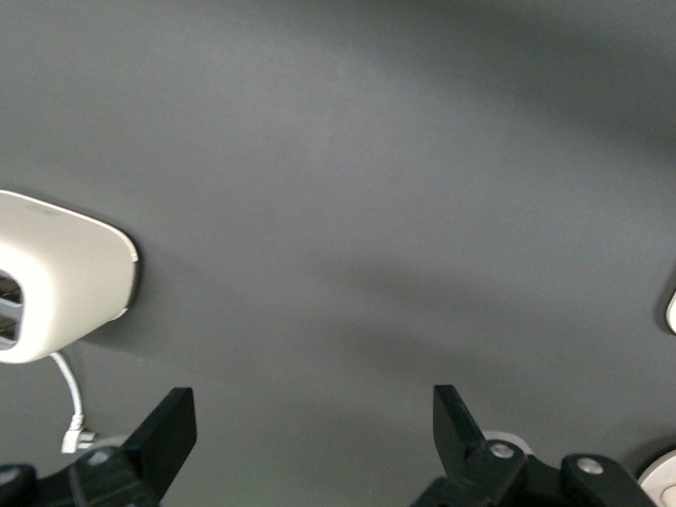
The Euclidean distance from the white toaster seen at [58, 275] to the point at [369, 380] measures 39 cm.
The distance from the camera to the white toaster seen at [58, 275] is 41 cm.
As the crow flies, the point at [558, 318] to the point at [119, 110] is 62 cm.
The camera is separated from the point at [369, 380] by 57 cm.
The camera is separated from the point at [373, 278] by 54 cm.
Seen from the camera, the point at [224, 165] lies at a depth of 52 cm.
